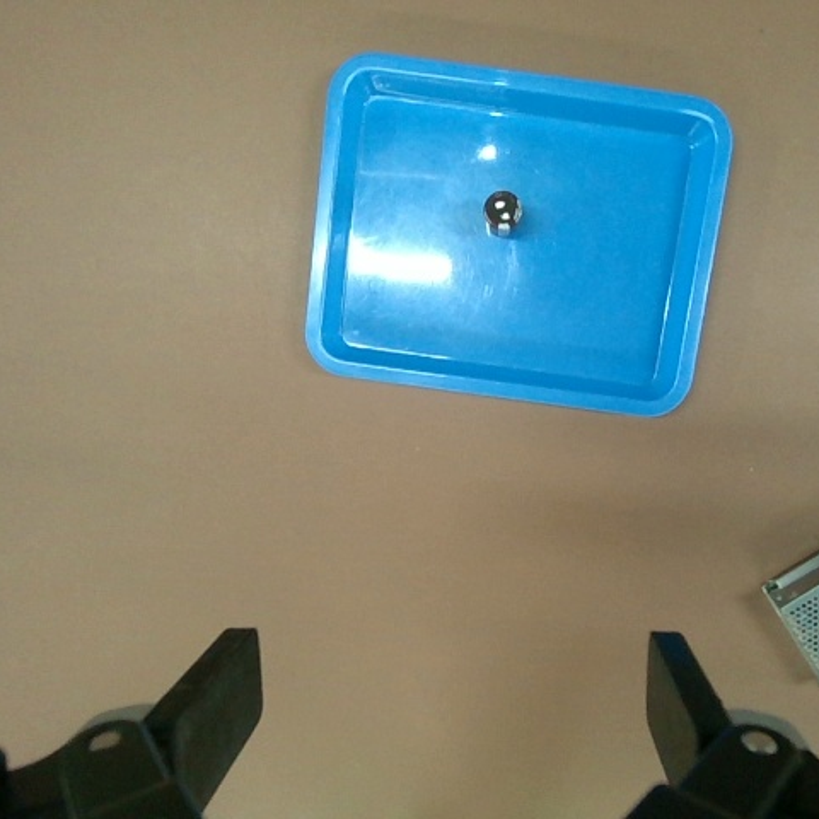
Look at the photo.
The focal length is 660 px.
(1) Sideways distance, fingertips to the capacitor located at (502, 212) in cm?
Solution: 1.5 centimeters to the right
(2) How far is the capacitor located at (502, 212) from where the picture was taken in cm?
Solution: approx. 52.4 centimeters
